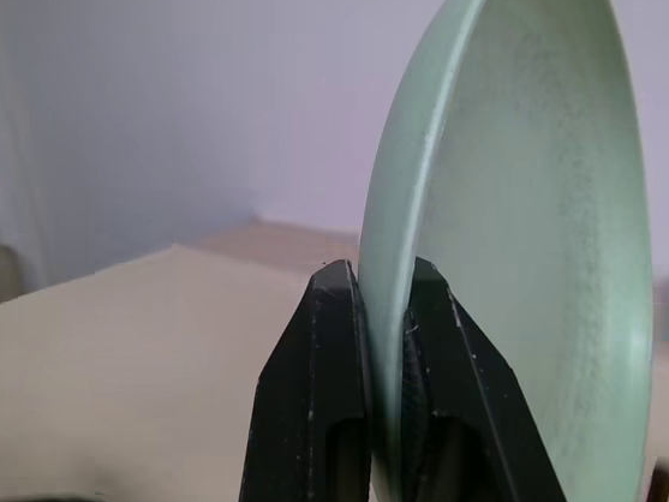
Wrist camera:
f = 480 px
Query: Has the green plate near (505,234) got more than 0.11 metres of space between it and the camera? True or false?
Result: true
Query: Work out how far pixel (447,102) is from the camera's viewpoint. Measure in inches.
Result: about 2.8 inches
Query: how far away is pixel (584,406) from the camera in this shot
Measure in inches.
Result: about 7.5 inches
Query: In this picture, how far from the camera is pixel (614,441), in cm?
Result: about 18.5 centimetres
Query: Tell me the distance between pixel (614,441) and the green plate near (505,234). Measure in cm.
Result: about 9.9 centimetres
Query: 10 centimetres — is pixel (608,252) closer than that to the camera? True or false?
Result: false
